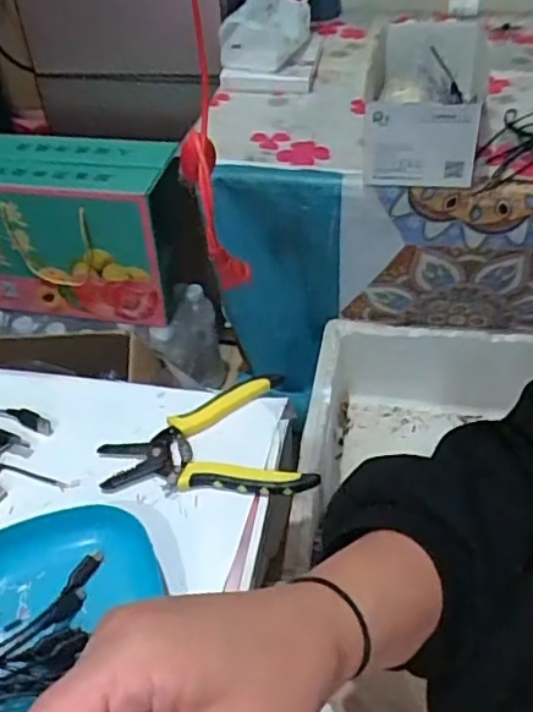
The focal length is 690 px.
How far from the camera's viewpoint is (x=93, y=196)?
95.5 cm

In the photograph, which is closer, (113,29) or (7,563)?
(7,563)

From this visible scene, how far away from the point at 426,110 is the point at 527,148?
171 mm

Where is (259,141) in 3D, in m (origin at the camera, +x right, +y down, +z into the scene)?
(-0.009, -0.269, 0.865)

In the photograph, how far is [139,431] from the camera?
0.56 m

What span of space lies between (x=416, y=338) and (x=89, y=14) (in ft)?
2.13

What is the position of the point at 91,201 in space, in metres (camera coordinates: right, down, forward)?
(-0.245, -0.216, 0.957)

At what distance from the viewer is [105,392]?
1.952 feet

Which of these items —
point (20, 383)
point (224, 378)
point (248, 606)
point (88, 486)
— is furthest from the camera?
point (224, 378)

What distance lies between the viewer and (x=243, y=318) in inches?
38.79

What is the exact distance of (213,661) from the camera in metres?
0.22

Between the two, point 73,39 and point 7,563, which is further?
point 73,39

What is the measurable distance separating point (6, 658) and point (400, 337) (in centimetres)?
67.7

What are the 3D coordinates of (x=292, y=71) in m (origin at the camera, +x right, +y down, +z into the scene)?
(0.037, -0.407, 0.991)

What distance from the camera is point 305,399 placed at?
3.446 ft

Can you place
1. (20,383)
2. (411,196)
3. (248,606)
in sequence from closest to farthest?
(248,606) → (20,383) → (411,196)

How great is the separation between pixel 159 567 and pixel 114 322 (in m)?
0.69

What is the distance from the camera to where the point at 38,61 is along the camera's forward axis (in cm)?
105.2

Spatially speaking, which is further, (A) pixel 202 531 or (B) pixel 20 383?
(B) pixel 20 383

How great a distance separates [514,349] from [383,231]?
10.05 inches

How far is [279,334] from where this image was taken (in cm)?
100.2

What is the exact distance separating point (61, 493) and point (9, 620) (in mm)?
104

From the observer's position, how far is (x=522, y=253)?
83.6 cm
